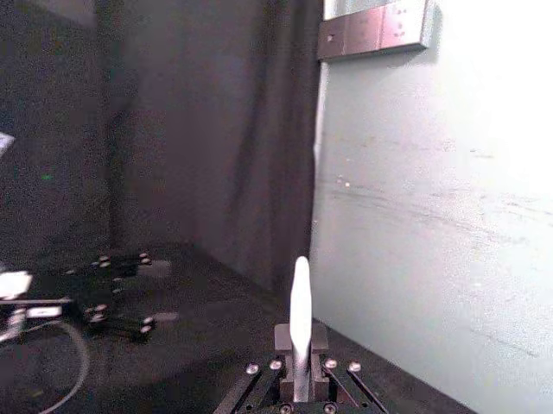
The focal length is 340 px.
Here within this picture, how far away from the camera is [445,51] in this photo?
643 mm

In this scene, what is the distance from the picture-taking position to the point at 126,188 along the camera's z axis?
0.751m

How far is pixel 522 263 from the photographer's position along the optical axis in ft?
1.885

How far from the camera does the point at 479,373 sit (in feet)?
2.086

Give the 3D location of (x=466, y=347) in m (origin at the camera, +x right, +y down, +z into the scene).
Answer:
(0.367, 0.270, 0.651)

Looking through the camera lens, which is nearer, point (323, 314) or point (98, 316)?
point (98, 316)

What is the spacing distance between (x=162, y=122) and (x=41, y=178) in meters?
0.260

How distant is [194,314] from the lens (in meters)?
0.516

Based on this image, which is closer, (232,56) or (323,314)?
(232,56)

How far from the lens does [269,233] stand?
91.1cm

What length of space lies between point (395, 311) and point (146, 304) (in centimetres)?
52.7

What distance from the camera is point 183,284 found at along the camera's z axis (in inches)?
24.45

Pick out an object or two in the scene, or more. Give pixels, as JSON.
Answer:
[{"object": "handle", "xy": [299, 310]}]

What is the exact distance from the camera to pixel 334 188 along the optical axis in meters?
0.863

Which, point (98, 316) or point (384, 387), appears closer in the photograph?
point (98, 316)

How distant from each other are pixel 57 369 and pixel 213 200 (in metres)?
0.527

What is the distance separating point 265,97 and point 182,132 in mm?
218

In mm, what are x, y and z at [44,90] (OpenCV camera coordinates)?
(-425, -216, 619)
